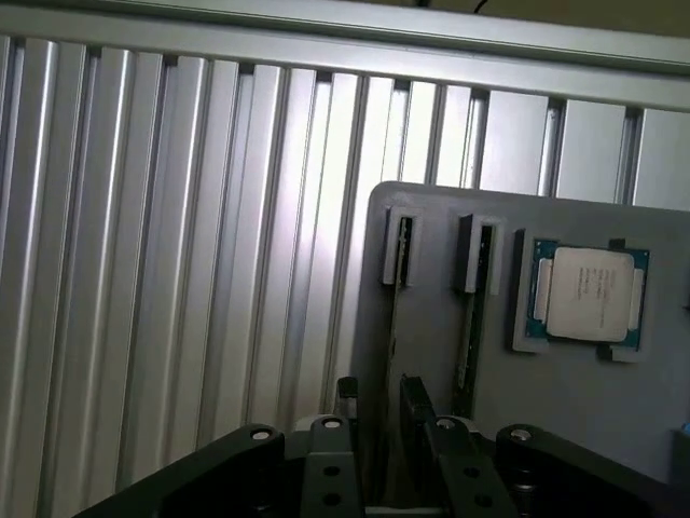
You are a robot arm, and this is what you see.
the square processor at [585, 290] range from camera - 19 centimetres
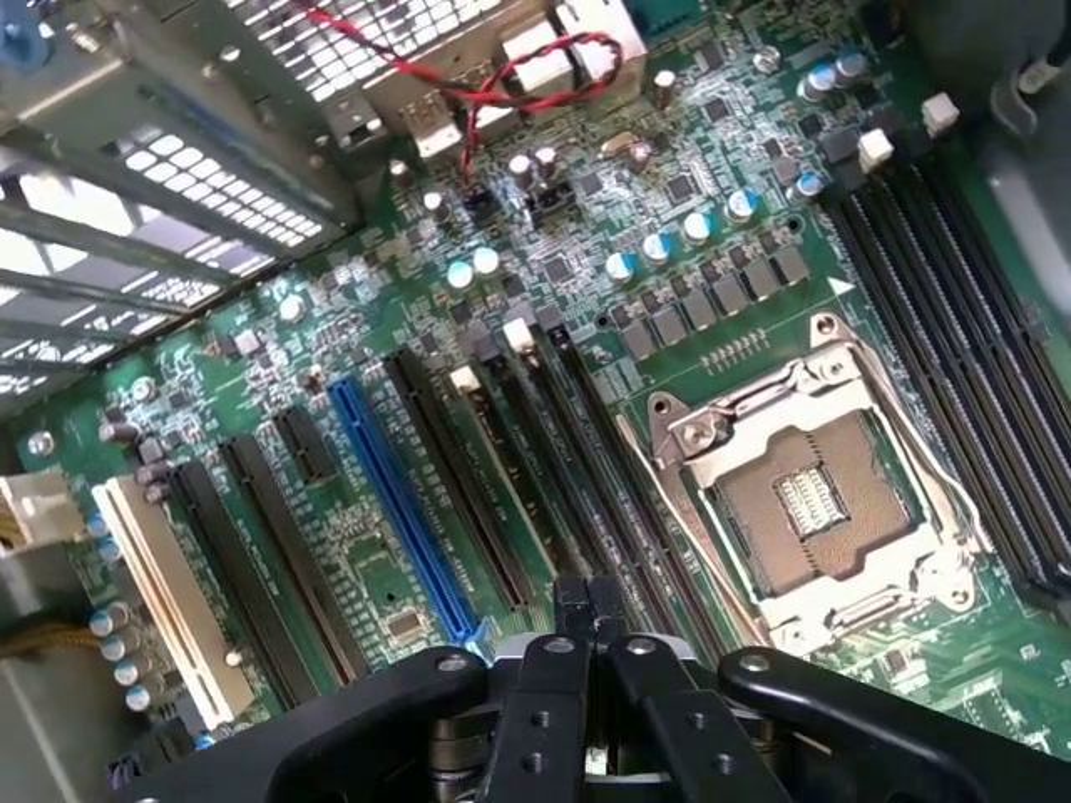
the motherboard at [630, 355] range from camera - 21 centimetres
